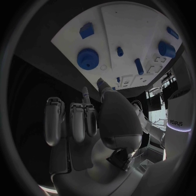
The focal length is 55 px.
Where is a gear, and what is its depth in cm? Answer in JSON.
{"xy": [88, 59], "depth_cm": 11.7}
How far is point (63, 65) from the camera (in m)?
0.149
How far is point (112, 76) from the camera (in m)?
0.225
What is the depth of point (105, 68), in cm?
18.1
